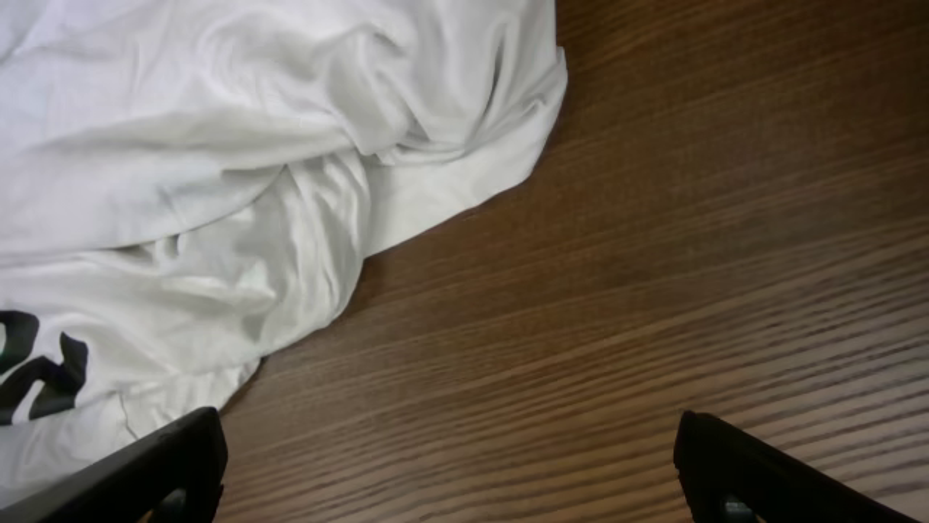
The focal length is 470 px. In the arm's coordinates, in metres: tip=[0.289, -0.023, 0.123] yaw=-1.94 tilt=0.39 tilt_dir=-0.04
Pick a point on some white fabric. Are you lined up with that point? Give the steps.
White fabric: pixel (247, 138)
Spot straight below the gripper: (498, 315)
Error right in the picture ~ -0.123 m
Error up in the picture ~ 0.085 m
Picture right, in the arm's axes = (cos(yaw), sin(yaw)) = (cos(-1.94), sin(-1.94)) = (-0.361, -0.933)
Picture up, in the arm's axes = (-sin(yaw), cos(yaw)) = (0.933, -0.361)
Move = error right * picture right + error up * picture up = -0.123 * (-0.361, -0.933) + 0.085 * (0.933, -0.361) = (0.124, 0.084) m
New position = tip + move = (0.289, -0.023) + (0.124, 0.084) = (0.413, 0.061) m
Length of the move = sqrt(0.124**2 + 0.084**2) = 0.150 m
Lined up (within 0.02 m)? 0.150 >= 0.02, so no
